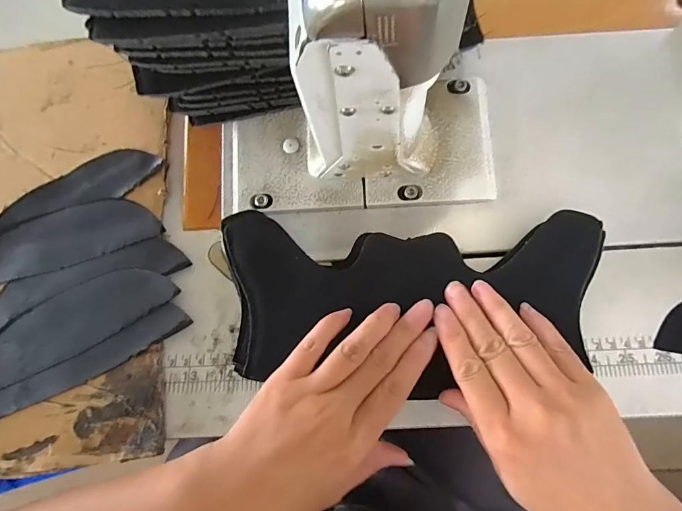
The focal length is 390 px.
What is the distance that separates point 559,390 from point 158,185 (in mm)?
318

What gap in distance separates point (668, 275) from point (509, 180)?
0.136 m

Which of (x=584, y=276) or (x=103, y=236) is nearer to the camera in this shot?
(x=584, y=276)

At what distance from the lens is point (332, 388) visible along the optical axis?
22.1 centimetres

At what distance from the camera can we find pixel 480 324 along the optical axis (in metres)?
0.231

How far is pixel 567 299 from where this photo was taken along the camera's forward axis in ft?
0.799

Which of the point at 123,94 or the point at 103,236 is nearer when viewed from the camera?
the point at 103,236

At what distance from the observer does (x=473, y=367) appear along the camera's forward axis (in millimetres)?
216

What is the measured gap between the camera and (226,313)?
298 mm

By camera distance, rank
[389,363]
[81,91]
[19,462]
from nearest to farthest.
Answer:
[389,363] < [19,462] < [81,91]

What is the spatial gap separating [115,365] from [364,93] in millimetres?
247

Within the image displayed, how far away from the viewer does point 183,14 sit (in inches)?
8.67

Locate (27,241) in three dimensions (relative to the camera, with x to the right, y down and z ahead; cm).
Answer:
(-23.7, -1.1, 32.3)

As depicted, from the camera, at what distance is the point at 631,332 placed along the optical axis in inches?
10.14

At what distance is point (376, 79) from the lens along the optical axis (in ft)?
0.572

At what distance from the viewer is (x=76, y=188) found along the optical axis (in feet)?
1.098

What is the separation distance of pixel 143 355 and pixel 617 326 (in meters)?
0.335

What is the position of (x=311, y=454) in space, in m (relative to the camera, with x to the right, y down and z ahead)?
(-0.014, 0.105, 0.207)

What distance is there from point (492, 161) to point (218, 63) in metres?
0.203

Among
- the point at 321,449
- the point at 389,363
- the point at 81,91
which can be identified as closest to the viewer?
the point at 321,449

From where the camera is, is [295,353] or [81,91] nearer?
[295,353]

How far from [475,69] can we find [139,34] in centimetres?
23.6

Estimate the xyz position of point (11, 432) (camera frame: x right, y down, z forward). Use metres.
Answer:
(-0.216, 0.117, 0.280)
